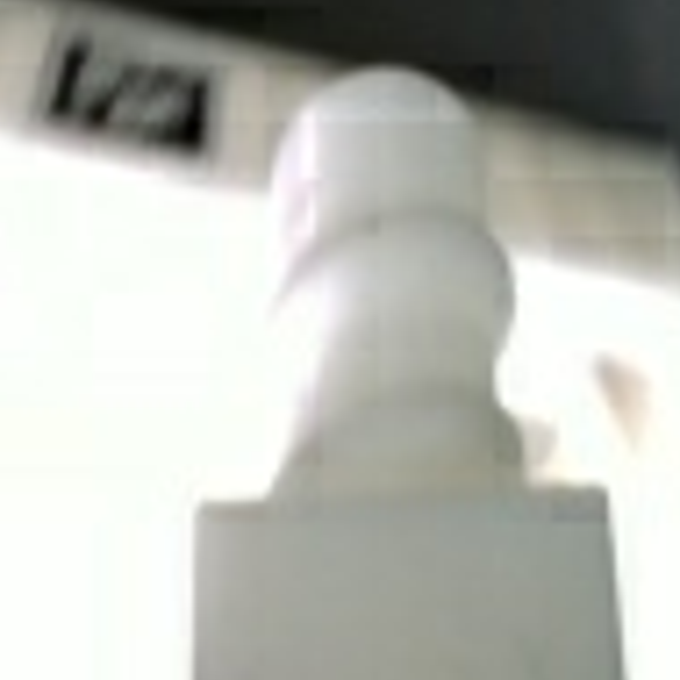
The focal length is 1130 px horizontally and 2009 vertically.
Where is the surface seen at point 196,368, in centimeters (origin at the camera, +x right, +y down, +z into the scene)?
(-2.3, 0.3, 18.3)

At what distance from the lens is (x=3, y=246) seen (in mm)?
176

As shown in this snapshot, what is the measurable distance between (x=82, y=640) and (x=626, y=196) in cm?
9.9

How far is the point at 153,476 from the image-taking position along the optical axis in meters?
0.19

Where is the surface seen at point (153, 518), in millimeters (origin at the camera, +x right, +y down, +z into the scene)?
(-31, 17, 189)

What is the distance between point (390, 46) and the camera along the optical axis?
6.82 inches

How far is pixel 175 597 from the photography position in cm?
19.3

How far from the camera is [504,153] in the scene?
17.4cm

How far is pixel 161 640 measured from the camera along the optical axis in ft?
0.64

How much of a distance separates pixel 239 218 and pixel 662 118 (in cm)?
7.0

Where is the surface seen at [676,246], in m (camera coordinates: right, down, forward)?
(0.050, -0.008, 0.169)

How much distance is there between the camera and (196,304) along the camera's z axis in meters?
0.18

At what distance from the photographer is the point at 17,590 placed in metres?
0.19

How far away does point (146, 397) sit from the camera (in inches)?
7.23
